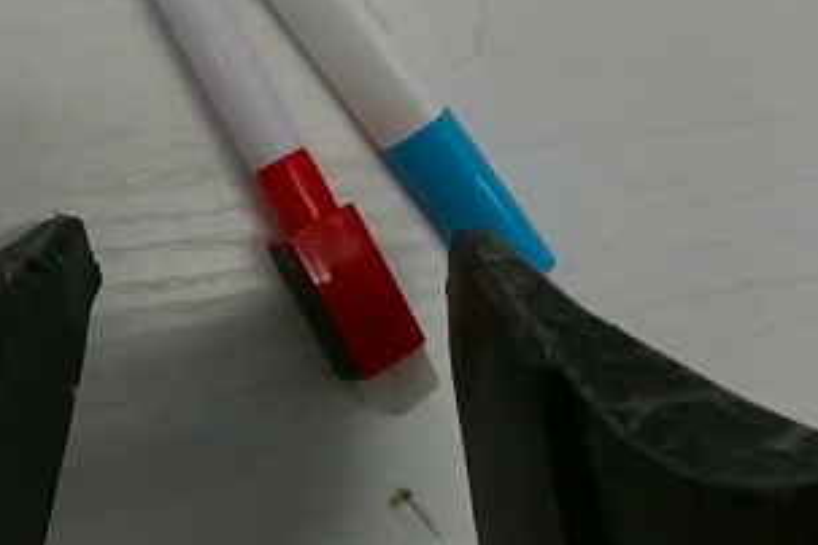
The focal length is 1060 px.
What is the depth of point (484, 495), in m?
0.12
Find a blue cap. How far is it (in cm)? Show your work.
Position in the image: (471, 184)
Endpoints: (437, 232), (503, 185)
Apparent size = sqrt((503 - 437)^2 + (232 - 185)^2) = 81 px
Real size ≈ 1.3 cm
Depth = focal length * real size / apparent size = 1060 * 1.3 / 81 = 17.0 cm
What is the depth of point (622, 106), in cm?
18.4
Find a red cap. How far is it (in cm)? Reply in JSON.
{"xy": [344, 290], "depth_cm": 15.4}
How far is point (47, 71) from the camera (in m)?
0.16
